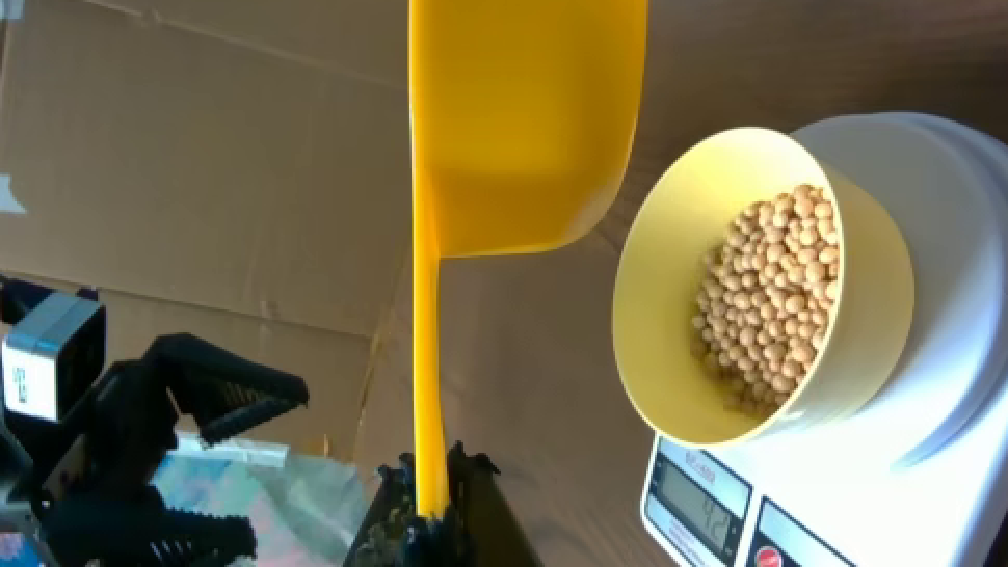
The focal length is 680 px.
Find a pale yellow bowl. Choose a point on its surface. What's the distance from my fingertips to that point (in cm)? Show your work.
Where the fingertips would meet: pixel (416, 520), depth ≈ 9.5 cm
Pale yellow bowl: pixel (749, 163), depth ≈ 25.7 cm
Forward = object depth − fingertip depth = 25.7 − 9.5 = 16.2 cm
Right of the fingertips ≈ 12.7 cm
Down from the fingertips ≈ -7.7 cm
Total distance = √(forward² + right² + down²) = √(16.2² + 12.7² + (-7.7)²) = 22.0 cm
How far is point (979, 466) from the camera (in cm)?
20.5
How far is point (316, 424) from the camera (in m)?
1.090
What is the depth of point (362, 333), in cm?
107.6
